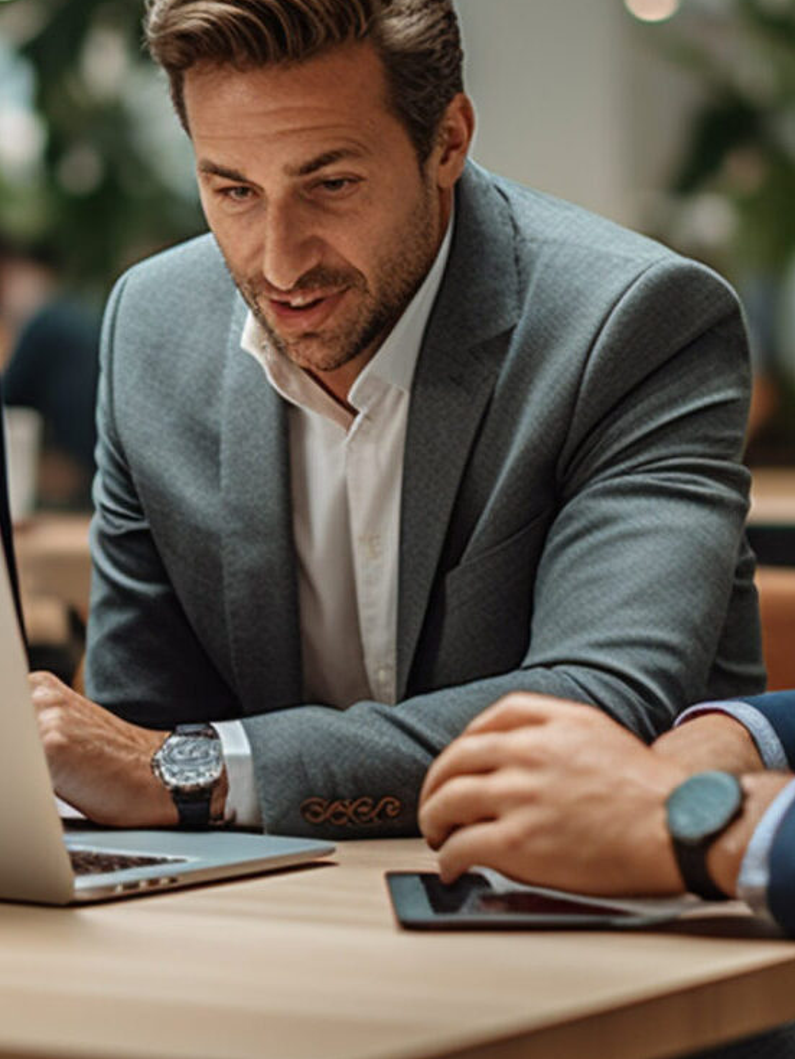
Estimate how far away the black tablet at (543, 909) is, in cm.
147.0
